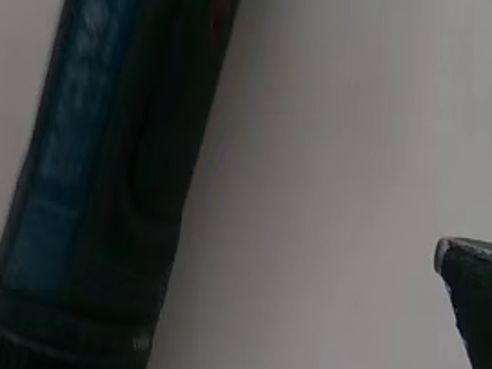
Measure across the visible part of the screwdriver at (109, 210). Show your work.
True size ≈ 3.3 cm
Edge pixels: (17, 186), (179, 229)
Apparent size = √((179 - 17)² + (229 - 186)²) = 168 px
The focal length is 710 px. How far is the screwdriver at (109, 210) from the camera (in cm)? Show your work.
Depth = focal length · true size / apparent size = 710 · 3.3 / 168 = 13.9 cm
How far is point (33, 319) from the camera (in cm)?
14.0
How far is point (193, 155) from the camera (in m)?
0.142
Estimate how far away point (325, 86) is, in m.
0.155
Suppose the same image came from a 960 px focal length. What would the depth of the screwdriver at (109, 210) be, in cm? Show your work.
Depth = focal length · true size / apparent size = 960 · 3.3 / 168 = 18.9 cm
